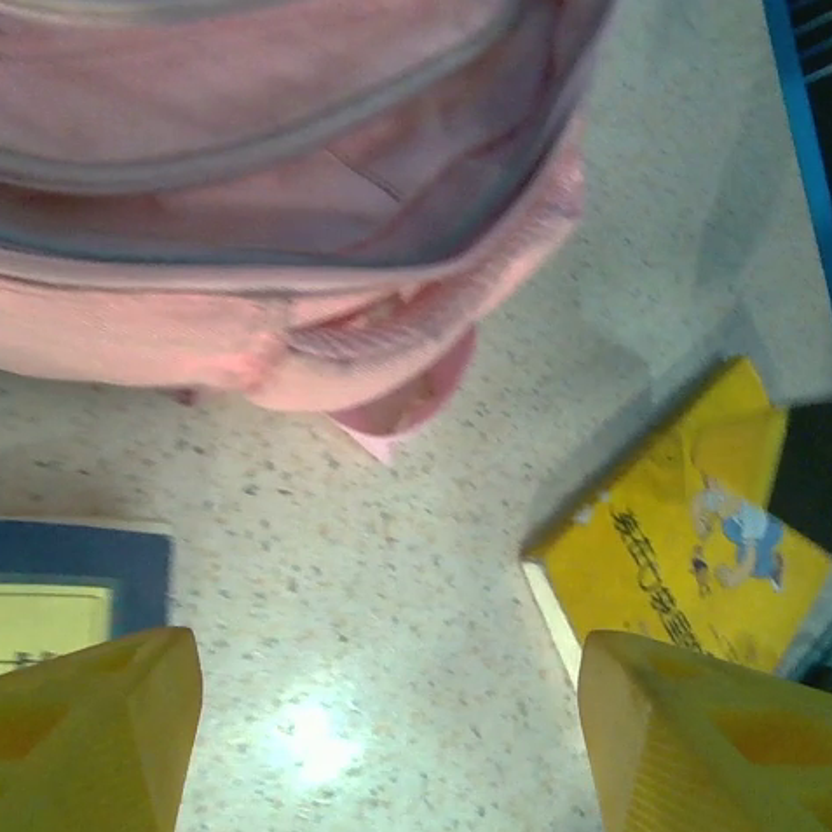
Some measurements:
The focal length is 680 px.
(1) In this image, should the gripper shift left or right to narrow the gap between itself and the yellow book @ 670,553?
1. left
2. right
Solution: 2
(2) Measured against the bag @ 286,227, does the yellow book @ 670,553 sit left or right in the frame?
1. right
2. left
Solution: 1
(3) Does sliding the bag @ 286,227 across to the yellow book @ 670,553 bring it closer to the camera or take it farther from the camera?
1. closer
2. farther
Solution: 2
